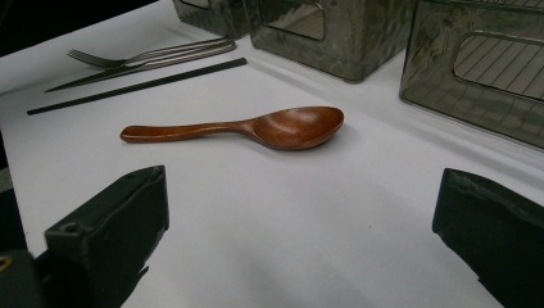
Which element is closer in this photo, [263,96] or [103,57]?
[263,96]

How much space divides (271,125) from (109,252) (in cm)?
15.3

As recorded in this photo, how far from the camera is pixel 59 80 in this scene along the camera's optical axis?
1.153 ft

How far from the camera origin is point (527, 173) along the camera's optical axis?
15.6 centimetres

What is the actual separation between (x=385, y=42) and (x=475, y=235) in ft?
0.699

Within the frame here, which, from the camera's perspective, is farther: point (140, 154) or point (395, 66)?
point (395, 66)

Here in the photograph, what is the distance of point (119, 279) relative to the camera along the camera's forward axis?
0.217 ft

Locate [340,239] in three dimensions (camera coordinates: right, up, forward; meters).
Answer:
(0.037, -0.045, 0.148)

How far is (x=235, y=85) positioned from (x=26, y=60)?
0.366 m

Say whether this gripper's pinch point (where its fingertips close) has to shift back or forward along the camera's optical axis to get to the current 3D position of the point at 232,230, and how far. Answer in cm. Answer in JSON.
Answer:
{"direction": "forward", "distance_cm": 5.0}

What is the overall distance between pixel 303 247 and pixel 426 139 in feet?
0.367

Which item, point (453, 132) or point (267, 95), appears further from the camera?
point (267, 95)

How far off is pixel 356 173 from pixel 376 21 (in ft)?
0.421

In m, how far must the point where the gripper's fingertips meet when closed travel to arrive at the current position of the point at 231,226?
0.071

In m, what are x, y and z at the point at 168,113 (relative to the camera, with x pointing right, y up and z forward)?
(-0.096, 0.038, 0.259)

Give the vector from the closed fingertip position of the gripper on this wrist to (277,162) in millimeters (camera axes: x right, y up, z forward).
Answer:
(-5, 1, 82)

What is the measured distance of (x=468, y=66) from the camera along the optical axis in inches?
9.21

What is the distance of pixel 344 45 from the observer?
226mm

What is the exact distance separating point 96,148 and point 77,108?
0.294 ft

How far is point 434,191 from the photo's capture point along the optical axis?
0.158m

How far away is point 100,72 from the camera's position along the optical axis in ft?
1.135

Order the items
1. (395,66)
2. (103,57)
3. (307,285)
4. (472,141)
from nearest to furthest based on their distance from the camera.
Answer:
(307,285), (472,141), (395,66), (103,57)

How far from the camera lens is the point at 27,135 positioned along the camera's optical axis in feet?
0.896

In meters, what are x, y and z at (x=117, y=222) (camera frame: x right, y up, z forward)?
(-0.036, -0.016, 0.064)

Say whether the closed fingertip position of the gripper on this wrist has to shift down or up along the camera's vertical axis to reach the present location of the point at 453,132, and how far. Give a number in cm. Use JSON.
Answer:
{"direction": "up", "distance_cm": 2.1}

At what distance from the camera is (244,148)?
20.9 cm

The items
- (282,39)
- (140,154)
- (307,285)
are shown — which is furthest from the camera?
(282,39)
